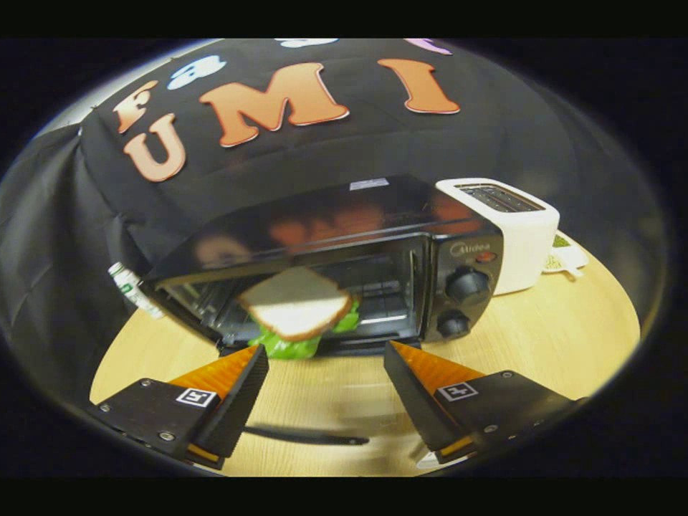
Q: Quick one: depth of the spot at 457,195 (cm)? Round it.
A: ~32 cm
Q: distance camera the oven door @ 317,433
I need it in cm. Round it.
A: ~19 cm
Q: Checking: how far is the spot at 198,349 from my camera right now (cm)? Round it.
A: ~35 cm
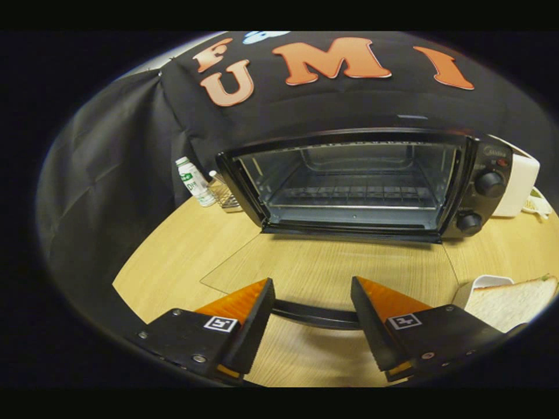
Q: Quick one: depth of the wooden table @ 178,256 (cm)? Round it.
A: ~43 cm
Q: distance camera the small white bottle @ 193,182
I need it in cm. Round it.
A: ~59 cm
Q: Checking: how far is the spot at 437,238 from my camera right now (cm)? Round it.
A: ~19 cm
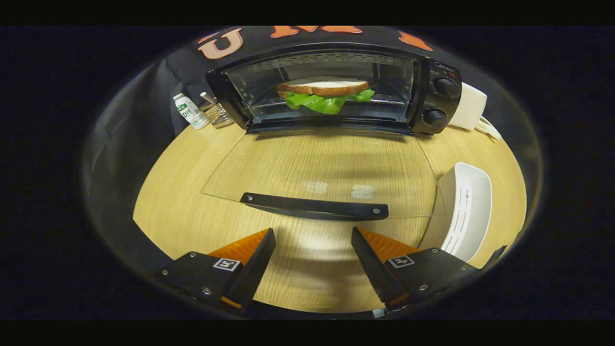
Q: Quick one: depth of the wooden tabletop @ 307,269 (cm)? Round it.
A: ~15 cm
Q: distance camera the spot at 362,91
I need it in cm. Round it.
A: ~19 cm
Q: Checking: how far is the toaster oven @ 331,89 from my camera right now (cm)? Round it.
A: ~18 cm
